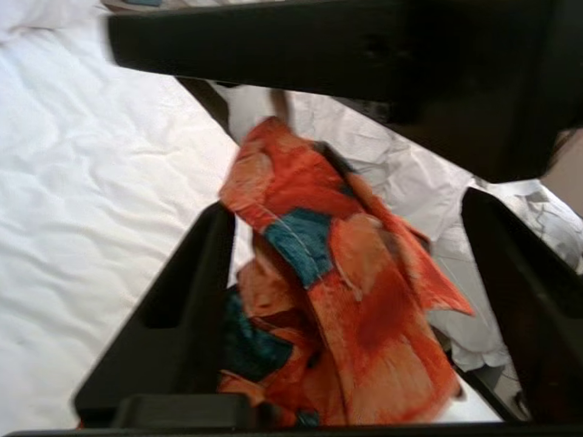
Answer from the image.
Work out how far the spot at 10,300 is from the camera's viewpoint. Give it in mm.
about 413 mm
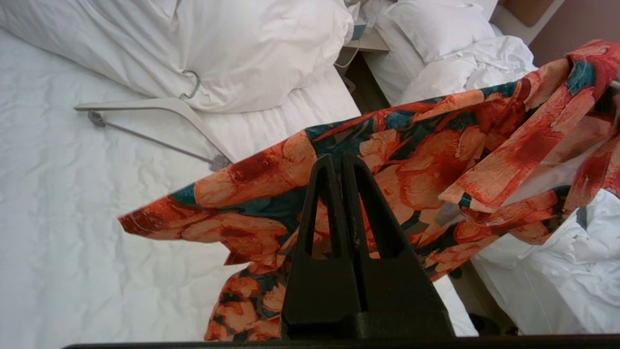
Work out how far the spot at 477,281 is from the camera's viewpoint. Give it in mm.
about 1565 mm
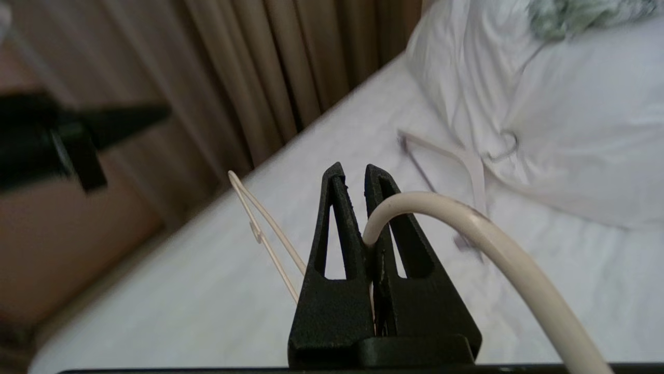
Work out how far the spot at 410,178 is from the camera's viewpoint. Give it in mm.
about 890 mm
